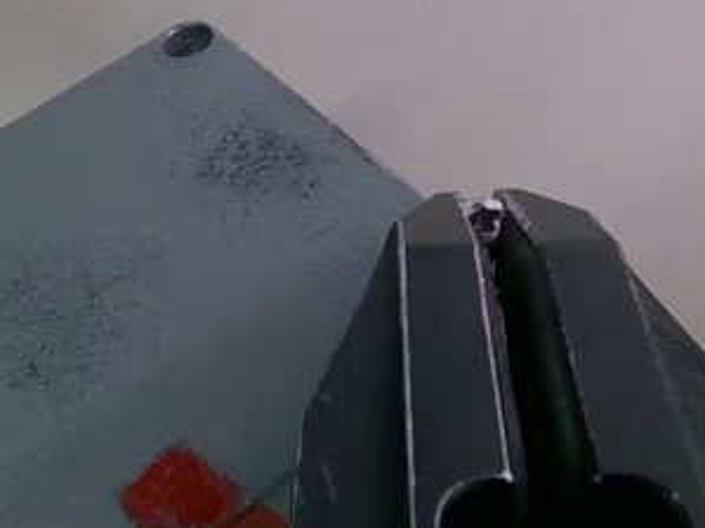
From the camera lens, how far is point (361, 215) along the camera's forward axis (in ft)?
0.384

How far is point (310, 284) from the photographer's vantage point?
11.1 centimetres

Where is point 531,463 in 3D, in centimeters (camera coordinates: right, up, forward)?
(1.3, -1.5, 6.8)

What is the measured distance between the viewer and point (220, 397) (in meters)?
0.104

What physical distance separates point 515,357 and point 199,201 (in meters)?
0.059

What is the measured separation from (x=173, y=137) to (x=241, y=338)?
3.7 centimetres

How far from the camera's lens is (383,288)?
0.255ft

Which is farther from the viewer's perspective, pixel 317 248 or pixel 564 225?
pixel 317 248

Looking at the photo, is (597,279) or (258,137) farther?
(258,137)

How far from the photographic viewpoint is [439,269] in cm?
7.5

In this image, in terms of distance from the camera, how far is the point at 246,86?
0.135m

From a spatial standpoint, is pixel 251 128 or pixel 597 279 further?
pixel 251 128

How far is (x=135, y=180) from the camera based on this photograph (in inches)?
4.97

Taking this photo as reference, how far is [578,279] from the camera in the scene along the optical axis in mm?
72

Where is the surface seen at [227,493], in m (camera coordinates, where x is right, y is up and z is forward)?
(-0.013, -0.023, 0.097)

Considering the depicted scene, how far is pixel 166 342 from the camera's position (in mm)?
109

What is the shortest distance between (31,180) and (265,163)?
0.110 ft

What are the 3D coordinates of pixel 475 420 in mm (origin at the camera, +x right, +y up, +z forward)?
(8, -10, 62)

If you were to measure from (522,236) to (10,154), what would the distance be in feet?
0.275

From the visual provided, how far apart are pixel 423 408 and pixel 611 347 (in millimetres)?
15
